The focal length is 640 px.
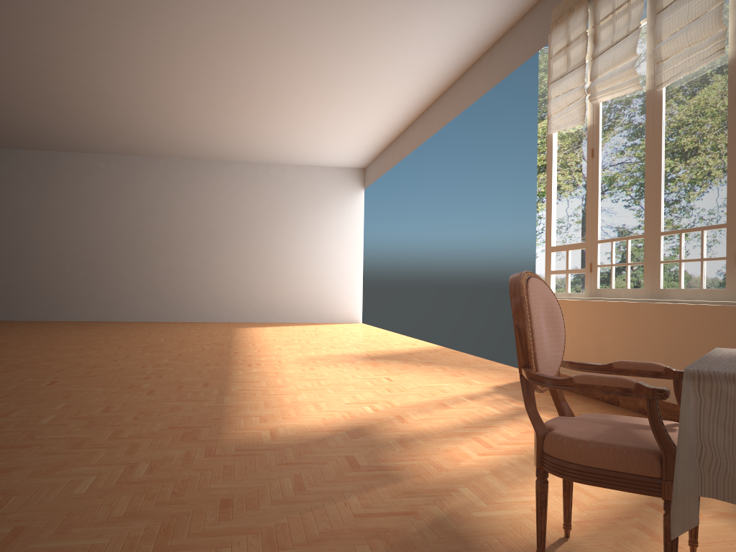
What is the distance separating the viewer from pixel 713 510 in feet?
8.33

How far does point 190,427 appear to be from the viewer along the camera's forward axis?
389 cm

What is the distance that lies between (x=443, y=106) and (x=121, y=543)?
29.6 ft

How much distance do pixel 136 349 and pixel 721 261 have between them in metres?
7.09

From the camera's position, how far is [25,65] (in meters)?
9.15

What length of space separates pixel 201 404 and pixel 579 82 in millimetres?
4231

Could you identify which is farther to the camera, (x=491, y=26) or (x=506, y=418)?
(x=491, y=26)

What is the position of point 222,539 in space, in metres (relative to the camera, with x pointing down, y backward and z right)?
(0.87, -2.16, -0.49)

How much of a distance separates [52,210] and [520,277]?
50.0 ft

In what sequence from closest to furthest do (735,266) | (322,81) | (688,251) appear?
(735,266), (688,251), (322,81)

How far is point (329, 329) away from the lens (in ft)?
44.7

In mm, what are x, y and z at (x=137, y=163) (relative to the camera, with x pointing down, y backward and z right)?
(-2904, -15395, -5564)

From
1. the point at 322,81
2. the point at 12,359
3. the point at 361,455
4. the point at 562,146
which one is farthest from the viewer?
the point at 322,81

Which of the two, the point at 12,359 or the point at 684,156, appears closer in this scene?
the point at 684,156

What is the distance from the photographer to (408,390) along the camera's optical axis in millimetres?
5460

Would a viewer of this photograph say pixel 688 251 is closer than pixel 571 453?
No

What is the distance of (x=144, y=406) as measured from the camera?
4.53m

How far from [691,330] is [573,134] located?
247 centimetres

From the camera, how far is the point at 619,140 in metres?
5.19

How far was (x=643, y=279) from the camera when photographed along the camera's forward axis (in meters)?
4.82

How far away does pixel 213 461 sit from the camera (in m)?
3.14

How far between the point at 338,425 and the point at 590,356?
238 cm

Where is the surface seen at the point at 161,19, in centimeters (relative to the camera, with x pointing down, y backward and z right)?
(-311, -752, -244)
